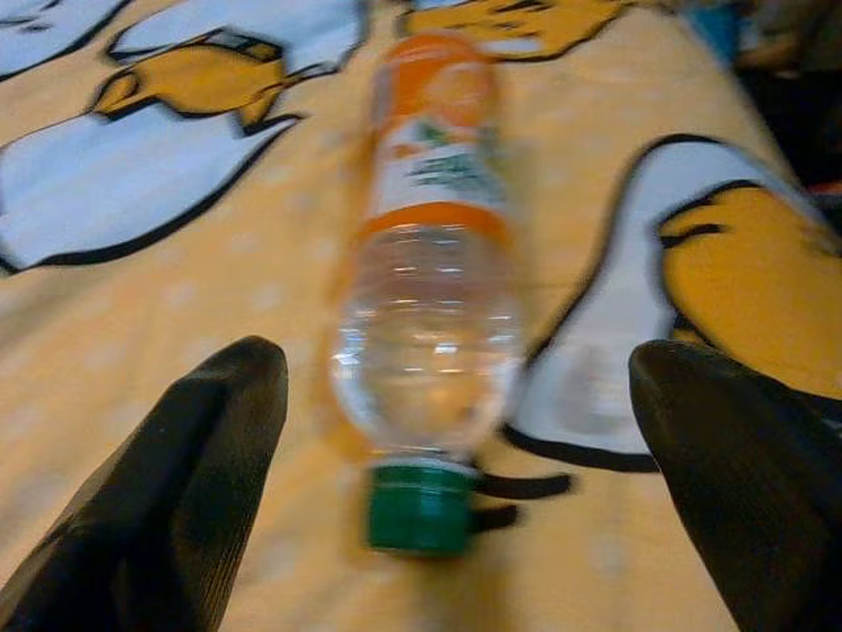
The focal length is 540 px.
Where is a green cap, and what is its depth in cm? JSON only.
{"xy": [419, 508], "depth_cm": 13.7}
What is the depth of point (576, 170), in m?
0.229
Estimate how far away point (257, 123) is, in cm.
25.8
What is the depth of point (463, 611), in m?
0.135
